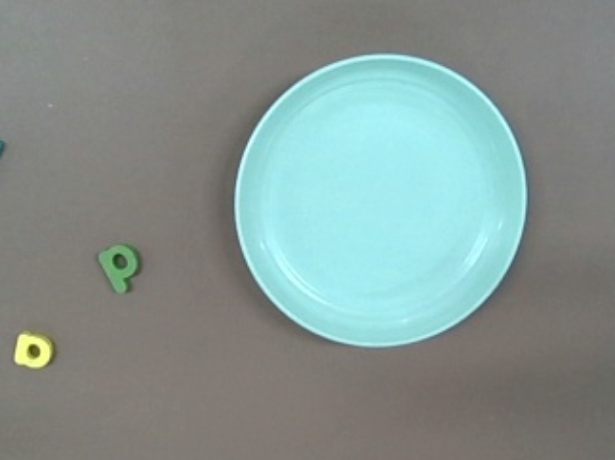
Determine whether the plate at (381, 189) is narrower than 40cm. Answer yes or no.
Yes.
